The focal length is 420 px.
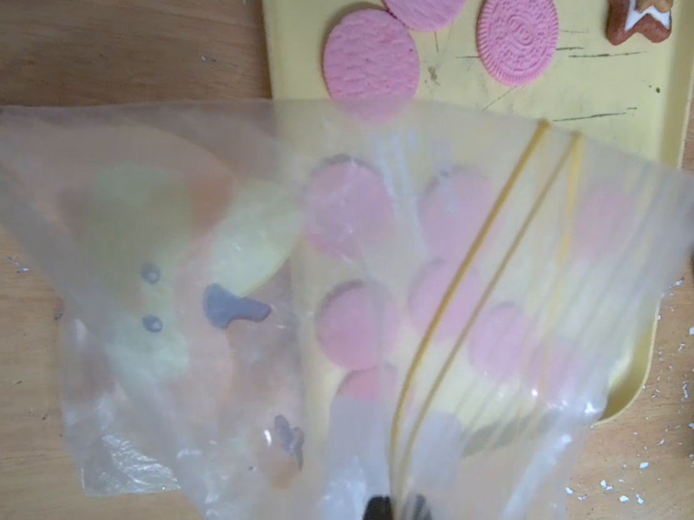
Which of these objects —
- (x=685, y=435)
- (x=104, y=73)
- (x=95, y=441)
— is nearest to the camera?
(x=104, y=73)

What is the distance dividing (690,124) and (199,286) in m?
0.290

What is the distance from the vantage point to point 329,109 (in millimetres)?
190

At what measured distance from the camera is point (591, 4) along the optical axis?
8.21 inches

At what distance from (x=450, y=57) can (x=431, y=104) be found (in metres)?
0.023

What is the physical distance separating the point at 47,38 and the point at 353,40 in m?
0.114

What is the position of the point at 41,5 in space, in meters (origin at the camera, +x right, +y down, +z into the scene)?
(-0.108, -0.084, 0.166)

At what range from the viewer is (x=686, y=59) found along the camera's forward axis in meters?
0.224

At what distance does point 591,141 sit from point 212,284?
0.685 ft

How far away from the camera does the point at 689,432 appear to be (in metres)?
0.302

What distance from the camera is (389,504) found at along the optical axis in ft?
0.282

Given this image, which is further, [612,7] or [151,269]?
[612,7]

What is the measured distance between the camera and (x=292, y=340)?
0.197 m

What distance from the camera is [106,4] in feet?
0.557

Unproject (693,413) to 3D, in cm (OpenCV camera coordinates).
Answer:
(27.0, 11.2, 29.8)

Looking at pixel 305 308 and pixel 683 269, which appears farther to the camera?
pixel 683 269

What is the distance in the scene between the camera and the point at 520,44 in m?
0.205
